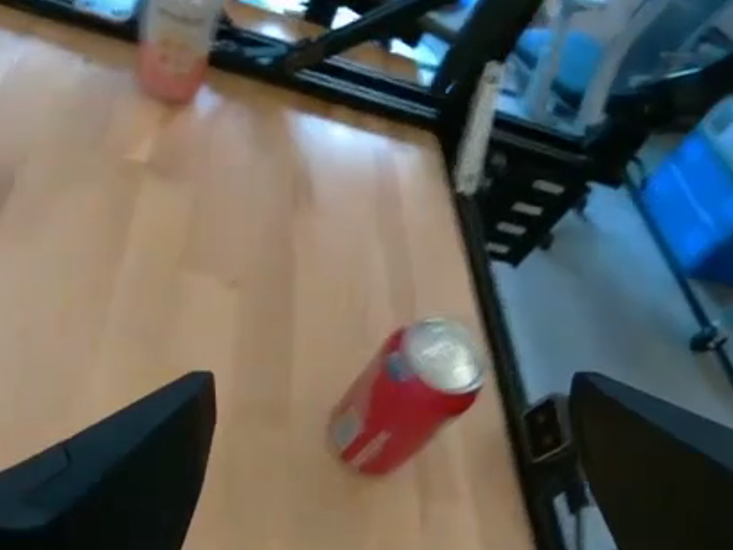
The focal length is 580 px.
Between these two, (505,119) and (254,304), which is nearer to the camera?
(254,304)

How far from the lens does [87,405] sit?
1.209 ft

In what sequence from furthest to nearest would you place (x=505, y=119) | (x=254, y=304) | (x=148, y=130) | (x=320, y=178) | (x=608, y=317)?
1. (x=608, y=317)
2. (x=505, y=119)
3. (x=320, y=178)
4. (x=148, y=130)
5. (x=254, y=304)

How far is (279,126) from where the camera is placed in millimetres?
639

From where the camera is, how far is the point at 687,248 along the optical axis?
2.456m

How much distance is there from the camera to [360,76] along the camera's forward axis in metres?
0.741

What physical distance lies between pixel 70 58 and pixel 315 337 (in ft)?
1.266

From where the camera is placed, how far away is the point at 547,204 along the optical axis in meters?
0.855

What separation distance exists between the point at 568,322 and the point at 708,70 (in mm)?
1336

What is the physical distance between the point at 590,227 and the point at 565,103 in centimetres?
68.3

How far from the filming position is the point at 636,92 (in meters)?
0.774

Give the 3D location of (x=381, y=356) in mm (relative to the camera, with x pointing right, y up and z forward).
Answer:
(9, -50, 358)

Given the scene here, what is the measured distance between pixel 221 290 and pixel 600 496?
405 millimetres

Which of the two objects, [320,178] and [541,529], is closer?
[541,529]

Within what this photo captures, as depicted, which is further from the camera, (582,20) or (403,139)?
(582,20)

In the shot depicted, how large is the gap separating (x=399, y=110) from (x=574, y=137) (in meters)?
0.281

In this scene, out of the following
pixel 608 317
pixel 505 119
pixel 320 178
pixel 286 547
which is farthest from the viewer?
pixel 608 317

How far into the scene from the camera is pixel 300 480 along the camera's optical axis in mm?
395

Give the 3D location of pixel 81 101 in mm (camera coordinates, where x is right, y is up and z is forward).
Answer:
(-272, 165, 544)

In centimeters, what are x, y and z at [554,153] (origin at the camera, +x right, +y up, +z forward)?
(25.4, 16.5, 81.0)

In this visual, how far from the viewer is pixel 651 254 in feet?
8.128

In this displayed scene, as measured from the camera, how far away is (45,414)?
354mm

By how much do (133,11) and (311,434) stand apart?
1.660 feet
